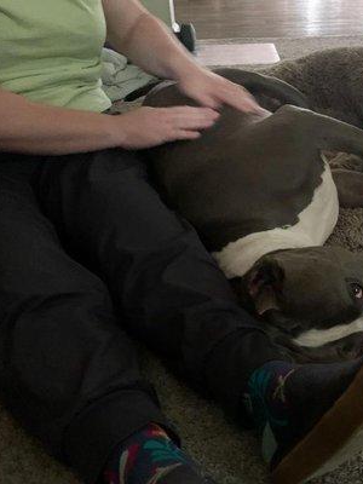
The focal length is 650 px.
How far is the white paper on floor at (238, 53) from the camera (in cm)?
280.3
